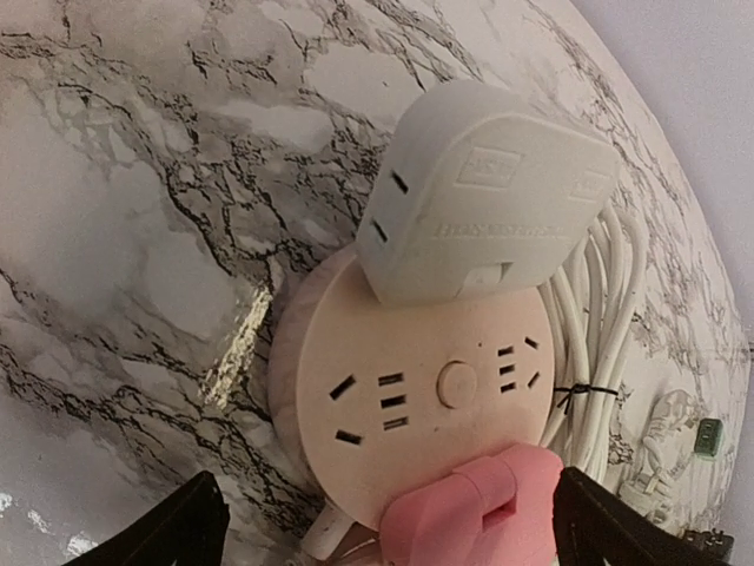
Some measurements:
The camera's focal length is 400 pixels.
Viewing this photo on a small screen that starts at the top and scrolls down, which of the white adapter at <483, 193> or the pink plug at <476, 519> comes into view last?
The pink plug
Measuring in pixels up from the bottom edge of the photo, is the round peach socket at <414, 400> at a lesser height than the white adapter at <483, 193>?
Yes
